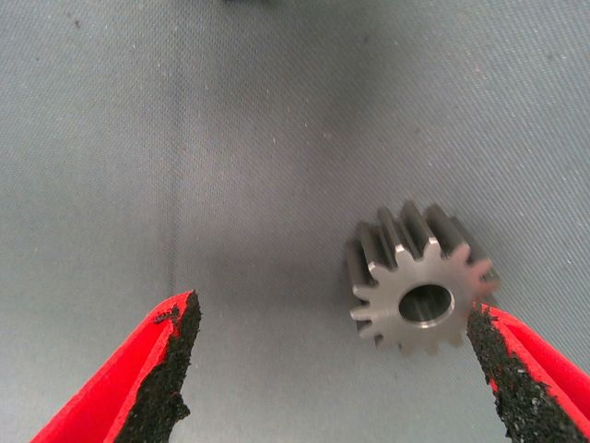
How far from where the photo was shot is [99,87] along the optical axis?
100 mm

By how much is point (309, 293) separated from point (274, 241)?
0.085ft

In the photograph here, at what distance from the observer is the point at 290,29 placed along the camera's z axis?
93mm

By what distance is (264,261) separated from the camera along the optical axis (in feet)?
0.418

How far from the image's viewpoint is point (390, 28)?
92 mm

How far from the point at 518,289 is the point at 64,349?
0.607ft

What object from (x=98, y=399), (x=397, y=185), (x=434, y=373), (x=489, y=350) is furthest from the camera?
(x=434, y=373)

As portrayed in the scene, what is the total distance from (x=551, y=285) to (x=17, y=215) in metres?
0.191

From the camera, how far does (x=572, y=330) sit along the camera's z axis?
0.142 metres

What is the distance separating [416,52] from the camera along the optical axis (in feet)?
0.311

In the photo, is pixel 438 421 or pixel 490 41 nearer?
pixel 490 41

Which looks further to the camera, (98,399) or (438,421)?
(438,421)

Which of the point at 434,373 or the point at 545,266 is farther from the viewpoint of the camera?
the point at 434,373

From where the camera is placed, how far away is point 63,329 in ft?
0.480

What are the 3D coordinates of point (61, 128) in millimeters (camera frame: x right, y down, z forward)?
(-72, -29, 106)

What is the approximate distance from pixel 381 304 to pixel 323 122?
5.5 cm

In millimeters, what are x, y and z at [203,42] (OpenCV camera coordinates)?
(-26, -48, 94)

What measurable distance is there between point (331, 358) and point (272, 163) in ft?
0.289

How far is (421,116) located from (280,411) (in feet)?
0.470

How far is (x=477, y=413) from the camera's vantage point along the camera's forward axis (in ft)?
0.549

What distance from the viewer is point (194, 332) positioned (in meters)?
0.091

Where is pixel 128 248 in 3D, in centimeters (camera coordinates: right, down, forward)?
(-6.1, 0.8, 12.6)

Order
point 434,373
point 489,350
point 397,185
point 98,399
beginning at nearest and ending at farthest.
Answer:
point 98,399 < point 489,350 < point 397,185 < point 434,373
